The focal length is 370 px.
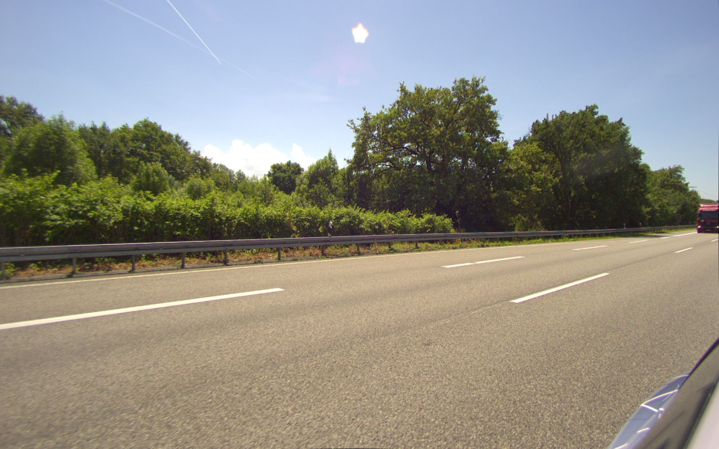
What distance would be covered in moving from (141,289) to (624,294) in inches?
387

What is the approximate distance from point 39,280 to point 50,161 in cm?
1406

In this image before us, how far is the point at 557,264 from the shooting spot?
12.3 meters

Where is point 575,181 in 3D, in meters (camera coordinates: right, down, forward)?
(25.12, -4.23, 42.38)

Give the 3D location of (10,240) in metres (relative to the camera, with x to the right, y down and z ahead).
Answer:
(-9.88, 0.54, 10.67)

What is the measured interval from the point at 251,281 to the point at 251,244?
394cm

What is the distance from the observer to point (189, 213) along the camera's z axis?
13167 millimetres

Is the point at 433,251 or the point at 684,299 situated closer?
the point at 684,299

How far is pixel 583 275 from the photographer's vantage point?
387 inches

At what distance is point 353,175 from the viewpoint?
127ft

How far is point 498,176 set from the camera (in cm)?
3067

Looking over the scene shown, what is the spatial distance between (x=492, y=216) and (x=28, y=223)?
2992 centimetres

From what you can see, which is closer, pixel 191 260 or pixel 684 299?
pixel 684 299

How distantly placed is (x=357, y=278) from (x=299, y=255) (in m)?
5.81

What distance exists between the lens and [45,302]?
21.2 feet

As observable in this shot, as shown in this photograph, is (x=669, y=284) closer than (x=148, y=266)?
Yes

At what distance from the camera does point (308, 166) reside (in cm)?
4013

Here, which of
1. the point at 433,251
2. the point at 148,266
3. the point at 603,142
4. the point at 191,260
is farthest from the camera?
the point at 603,142

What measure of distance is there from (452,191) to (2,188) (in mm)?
26674

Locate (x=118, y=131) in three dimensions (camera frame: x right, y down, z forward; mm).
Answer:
(-46080, -16660, 72598)

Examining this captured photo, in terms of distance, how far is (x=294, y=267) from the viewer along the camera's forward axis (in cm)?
1116

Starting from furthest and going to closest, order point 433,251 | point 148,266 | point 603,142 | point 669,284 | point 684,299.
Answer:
point 603,142 > point 433,251 > point 148,266 > point 669,284 > point 684,299

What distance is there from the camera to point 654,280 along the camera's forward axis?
9.02 m
